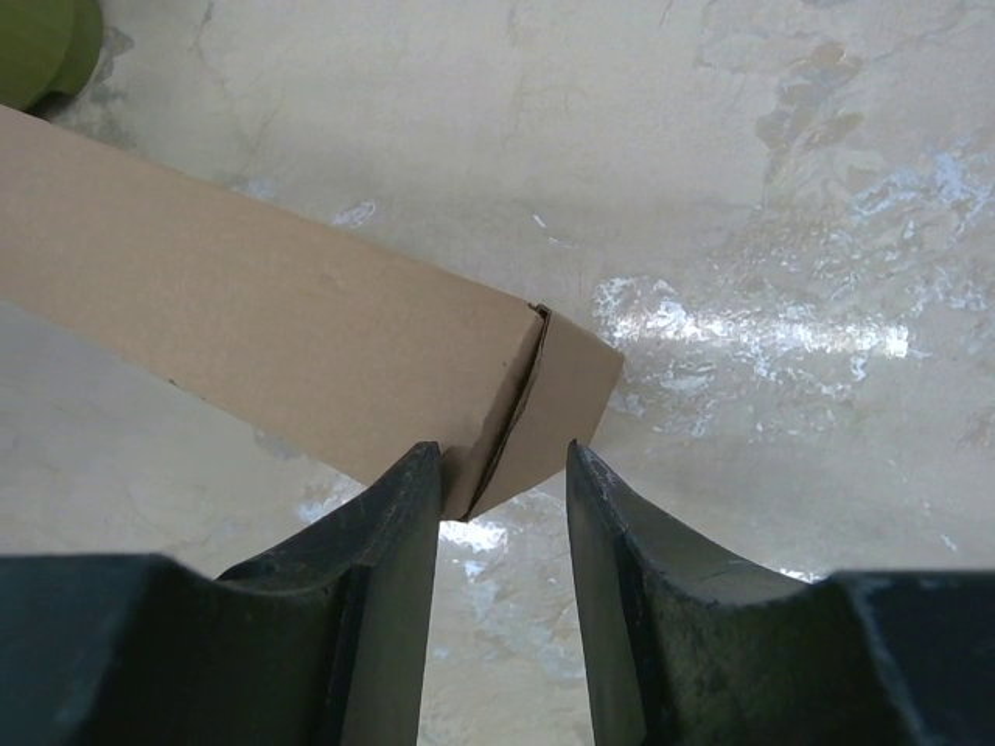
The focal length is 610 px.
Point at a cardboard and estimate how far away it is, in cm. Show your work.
Pixel: (344, 345)
Endpoints: (242, 418), (315, 224)
Size in the image = sqrt((315 - 242)^2 + (418 - 224)^2) = 207 px
Physical size: about 5.8 cm
Depth = focal length * physical size / size in the image = 610 * 5.8 / 207 = 17.1 cm
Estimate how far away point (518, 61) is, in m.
0.348
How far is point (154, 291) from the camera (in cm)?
18.4
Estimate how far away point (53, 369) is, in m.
0.447
